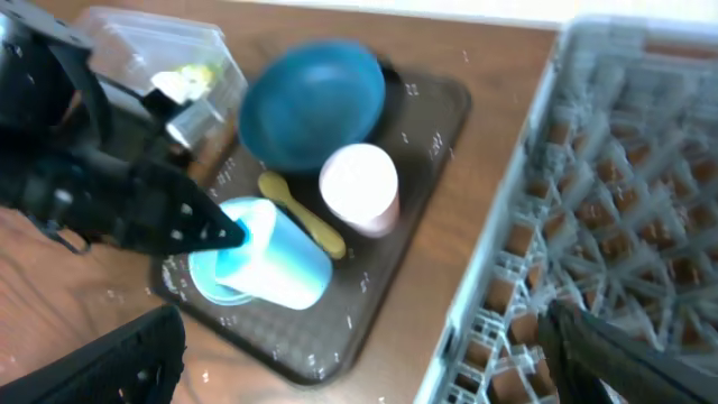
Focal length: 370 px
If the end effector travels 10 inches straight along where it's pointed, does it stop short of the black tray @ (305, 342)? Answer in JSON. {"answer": false}
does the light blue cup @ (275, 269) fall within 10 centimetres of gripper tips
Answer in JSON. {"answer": false}
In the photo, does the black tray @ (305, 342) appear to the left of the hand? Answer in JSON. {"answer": true}
